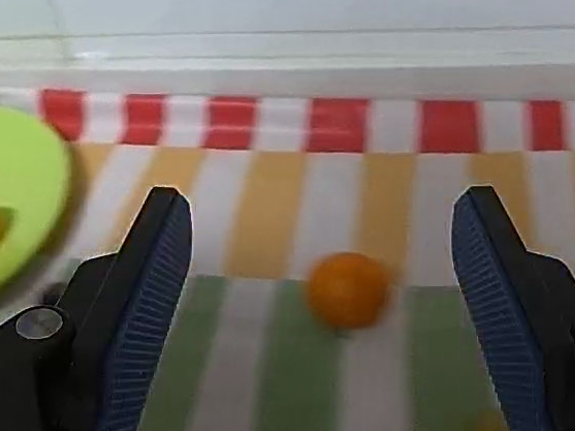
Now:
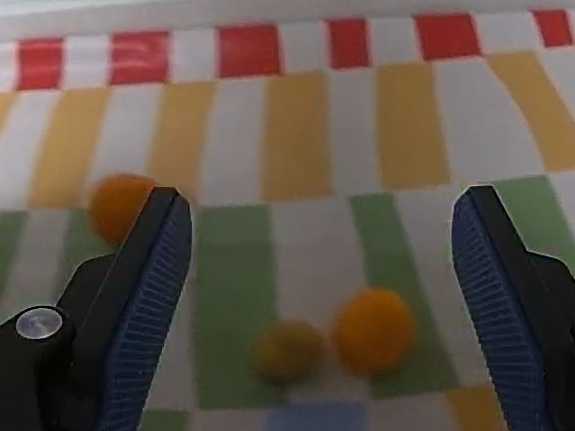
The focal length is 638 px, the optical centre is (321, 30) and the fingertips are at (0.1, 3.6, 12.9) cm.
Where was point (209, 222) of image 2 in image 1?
[422, 304]
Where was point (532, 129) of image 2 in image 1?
out of view
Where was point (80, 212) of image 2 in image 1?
[287, 284]
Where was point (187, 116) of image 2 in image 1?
[388, 189]
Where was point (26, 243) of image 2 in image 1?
[227, 312]
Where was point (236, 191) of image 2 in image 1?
[441, 272]
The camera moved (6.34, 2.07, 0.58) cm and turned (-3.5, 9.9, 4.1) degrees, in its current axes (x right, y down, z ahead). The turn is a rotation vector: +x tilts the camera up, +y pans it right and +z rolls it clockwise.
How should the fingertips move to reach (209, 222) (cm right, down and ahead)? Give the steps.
Match in image 1: (422, 304)
Lens distortion: too large to triangulate
Estimated depth ≈ 31.2 cm
Right of the camera ≈ -5.7 cm
Down from the camera ≈ 9.8 cm
Offset = (right, down, depth) - fingertips = (-5.7, 9.8, 31.2) - (0.1, 3.6, 12.9) = (-5.8, 6.2, 18.3) cm
If I closed now, would that point be between the fingertips? no
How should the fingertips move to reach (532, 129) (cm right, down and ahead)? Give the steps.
Match in image 1: out of view, so can't triangulate
Estimated depth ≈ 35.6 cm
Right of the camera ≈ 12.3 cm
Down from the camera ≈ 5.8 cm
Offset = (right, down, depth) - fingertips = (12.3, 5.8, 35.6) - (0.1, 3.6, 12.9) = (12.2, 2.2, 22.7) cm
If I closed now, would that point be between the fingertips? no
